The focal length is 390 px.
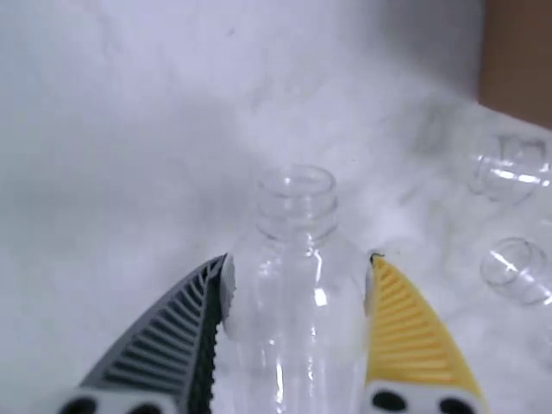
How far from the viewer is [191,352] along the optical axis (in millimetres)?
88

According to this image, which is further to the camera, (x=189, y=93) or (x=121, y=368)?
(x=189, y=93)

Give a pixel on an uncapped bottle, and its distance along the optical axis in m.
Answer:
(297, 207), 0.133 m

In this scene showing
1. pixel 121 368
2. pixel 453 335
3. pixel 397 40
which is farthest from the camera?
pixel 453 335

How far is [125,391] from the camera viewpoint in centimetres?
7.6

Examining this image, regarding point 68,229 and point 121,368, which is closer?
point 121,368

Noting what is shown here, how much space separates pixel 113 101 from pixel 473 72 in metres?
0.113

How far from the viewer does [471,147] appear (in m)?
0.131

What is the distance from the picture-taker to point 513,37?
102mm

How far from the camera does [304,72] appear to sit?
0.400 feet

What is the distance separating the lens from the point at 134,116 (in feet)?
0.418

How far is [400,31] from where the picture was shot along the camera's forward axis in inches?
4.61

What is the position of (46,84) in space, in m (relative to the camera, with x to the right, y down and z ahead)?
(-0.070, -0.038, 0.123)

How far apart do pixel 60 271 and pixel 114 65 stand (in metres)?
0.083

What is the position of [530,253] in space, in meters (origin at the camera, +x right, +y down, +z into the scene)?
(0.095, 0.018, 0.142)

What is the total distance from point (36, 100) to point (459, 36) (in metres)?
0.132

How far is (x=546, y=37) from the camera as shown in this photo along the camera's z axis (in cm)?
8.9

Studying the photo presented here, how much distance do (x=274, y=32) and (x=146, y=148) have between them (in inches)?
2.21
